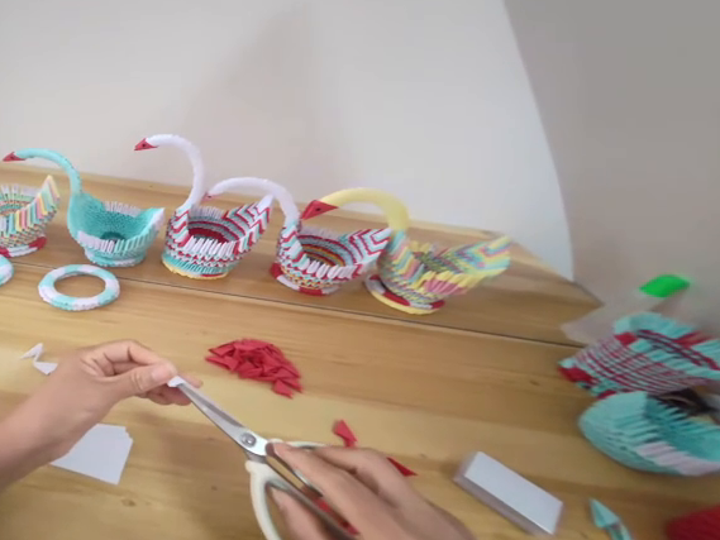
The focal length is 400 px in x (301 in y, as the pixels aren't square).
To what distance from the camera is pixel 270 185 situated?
0.492 m

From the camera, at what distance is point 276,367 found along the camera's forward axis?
0.439 metres

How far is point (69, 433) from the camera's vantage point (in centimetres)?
20.7

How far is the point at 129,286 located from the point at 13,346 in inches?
7.63

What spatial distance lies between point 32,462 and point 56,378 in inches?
2.62

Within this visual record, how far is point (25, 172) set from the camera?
42.5cm

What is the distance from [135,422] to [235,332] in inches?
7.52

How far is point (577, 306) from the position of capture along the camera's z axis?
0.882 m

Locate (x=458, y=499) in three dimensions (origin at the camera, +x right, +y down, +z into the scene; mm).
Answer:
(70, 250, 430)

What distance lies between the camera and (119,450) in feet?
0.904

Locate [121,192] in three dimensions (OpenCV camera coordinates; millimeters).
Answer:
(-437, -216, 723)

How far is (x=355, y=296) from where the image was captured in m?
0.697

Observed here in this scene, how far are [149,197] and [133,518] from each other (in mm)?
709

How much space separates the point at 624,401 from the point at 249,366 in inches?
14.04

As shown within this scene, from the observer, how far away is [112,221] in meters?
0.485

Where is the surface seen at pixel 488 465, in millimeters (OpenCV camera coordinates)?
(94, 219, 455)

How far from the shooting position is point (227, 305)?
1.726 feet
